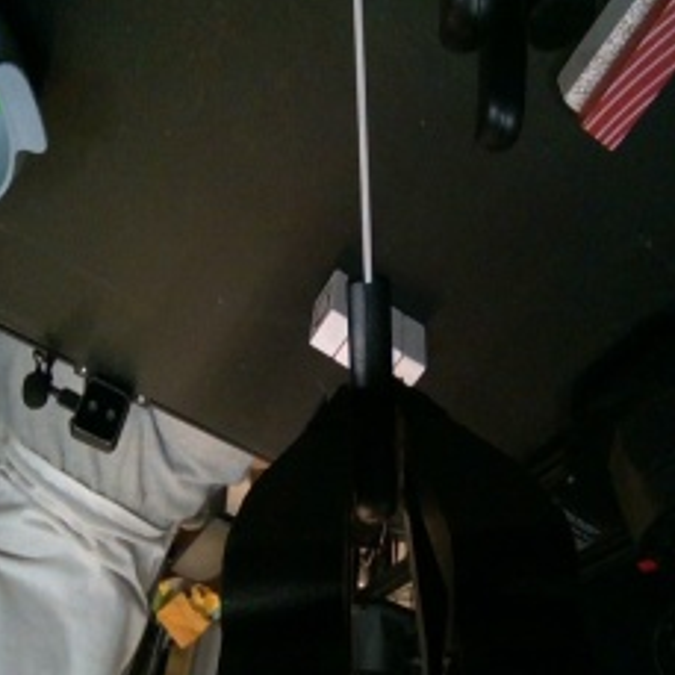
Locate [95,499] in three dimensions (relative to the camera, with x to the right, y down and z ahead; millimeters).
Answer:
(-392, 198, 749)

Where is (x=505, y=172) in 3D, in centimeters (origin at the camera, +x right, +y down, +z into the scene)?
(11.3, -8.3, 31.1)

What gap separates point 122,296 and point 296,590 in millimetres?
389

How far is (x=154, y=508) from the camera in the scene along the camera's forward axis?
790 millimetres

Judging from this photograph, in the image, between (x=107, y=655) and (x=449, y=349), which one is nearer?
(x=449, y=349)

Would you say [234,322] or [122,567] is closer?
[234,322]

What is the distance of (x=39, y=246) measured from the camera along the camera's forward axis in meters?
0.387

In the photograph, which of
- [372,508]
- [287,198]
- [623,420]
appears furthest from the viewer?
[623,420]

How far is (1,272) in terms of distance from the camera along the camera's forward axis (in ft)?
1.342

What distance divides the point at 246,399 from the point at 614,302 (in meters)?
0.339

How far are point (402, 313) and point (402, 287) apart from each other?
2.1 cm

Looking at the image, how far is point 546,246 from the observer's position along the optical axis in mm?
339

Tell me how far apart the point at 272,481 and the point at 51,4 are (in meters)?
0.300

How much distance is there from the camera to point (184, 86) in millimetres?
300

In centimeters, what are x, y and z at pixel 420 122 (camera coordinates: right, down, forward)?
(5.3, -10.3, 29.8)

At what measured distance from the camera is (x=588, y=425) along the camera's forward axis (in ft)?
1.477

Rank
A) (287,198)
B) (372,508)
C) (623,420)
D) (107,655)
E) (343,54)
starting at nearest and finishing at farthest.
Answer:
(372,508)
(343,54)
(287,198)
(623,420)
(107,655)

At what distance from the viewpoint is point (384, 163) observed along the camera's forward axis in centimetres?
31.6

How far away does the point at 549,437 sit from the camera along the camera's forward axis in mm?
462

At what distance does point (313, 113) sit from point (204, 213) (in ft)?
0.349

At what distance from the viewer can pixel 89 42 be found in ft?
0.953

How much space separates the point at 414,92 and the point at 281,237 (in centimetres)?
12.7
